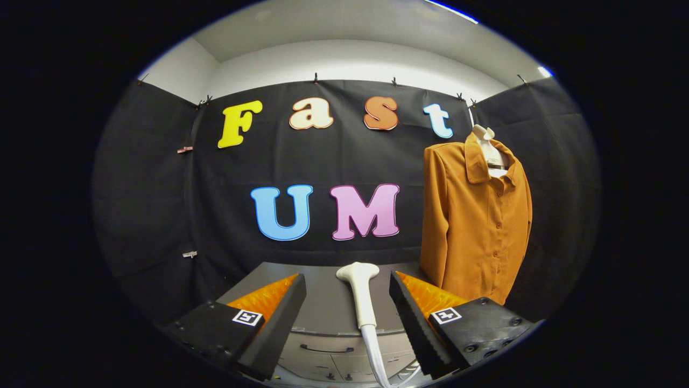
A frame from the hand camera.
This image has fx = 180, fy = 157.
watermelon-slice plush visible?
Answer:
no
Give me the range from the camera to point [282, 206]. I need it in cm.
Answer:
88.8 cm
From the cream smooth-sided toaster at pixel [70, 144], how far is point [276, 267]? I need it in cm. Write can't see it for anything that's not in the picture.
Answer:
can't see it
